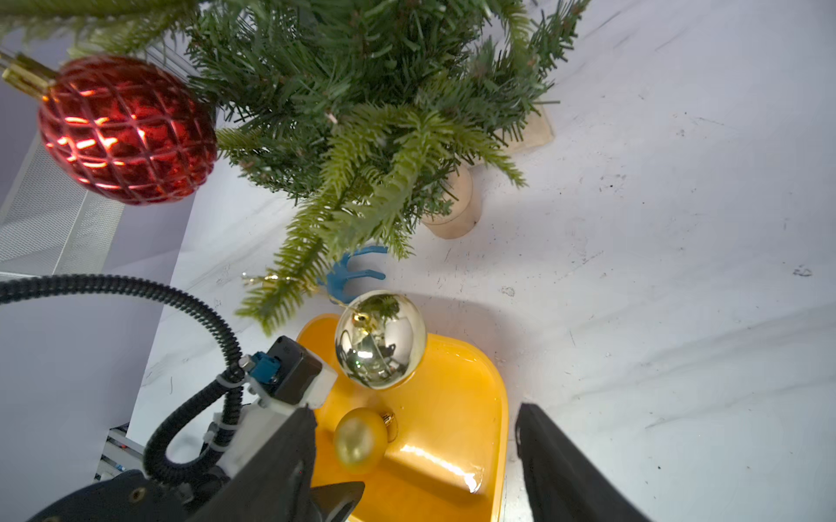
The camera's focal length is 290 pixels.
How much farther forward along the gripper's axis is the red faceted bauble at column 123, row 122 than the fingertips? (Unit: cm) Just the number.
6.5
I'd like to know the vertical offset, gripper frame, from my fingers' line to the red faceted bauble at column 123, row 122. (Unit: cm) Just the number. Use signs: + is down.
-8.0
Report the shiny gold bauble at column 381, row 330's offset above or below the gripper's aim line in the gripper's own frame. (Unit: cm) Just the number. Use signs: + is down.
3.5
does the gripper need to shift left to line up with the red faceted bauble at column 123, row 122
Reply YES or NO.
YES
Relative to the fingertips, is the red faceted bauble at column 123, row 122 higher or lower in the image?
higher
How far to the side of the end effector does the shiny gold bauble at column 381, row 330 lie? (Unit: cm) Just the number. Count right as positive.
-2.1
